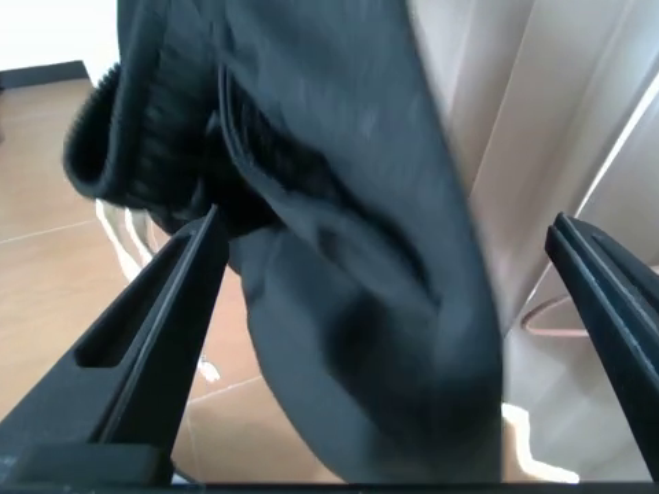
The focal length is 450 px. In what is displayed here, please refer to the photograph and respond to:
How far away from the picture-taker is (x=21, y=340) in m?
1.352

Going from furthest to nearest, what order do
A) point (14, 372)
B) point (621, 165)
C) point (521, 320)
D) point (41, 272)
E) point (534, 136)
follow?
point (41, 272) > point (14, 372) > point (521, 320) > point (534, 136) > point (621, 165)

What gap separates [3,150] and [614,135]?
2.228m

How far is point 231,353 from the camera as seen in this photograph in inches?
52.78

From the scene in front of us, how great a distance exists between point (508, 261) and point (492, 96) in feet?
1.265

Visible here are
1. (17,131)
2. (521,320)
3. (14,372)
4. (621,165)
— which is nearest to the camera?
(621,165)

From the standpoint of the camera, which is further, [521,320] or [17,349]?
[17,349]

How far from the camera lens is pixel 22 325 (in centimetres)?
138.7

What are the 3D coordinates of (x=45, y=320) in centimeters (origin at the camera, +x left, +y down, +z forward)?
(86.0, 22.4, 139.8)

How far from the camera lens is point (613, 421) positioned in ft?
2.805

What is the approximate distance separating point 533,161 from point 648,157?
0.890ft

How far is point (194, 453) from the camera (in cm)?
115.8

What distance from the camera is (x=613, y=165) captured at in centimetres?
66.1

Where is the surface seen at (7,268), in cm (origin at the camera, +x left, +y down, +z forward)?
(106.3, 7.1, 152.7)

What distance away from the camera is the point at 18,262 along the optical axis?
1.545 m

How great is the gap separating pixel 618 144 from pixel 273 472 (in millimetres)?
1041

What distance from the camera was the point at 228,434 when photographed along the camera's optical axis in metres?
1.186

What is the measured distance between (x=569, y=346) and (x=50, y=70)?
8.415 ft

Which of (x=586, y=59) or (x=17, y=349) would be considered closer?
(x=586, y=59)

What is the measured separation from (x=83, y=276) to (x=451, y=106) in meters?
1.272

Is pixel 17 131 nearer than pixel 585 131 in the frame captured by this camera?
No

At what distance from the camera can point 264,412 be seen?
122.2 cm

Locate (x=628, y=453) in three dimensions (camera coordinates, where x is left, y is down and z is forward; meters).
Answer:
(-0.611, 0.423, 0.861)
